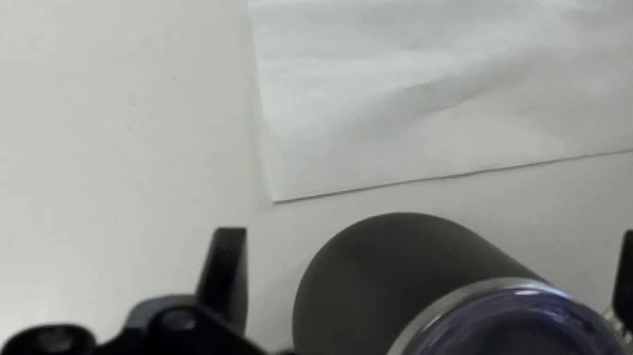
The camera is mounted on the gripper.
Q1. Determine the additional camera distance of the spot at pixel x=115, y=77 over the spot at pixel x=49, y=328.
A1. approx. 15.5cm

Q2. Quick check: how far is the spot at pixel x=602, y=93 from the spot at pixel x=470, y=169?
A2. approx. 7.0cm

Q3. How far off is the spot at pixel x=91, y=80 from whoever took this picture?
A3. approx. 26.2cm

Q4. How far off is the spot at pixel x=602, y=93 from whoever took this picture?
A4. approx. 31.3cm

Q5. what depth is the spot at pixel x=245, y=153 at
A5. approx. 28.0cm

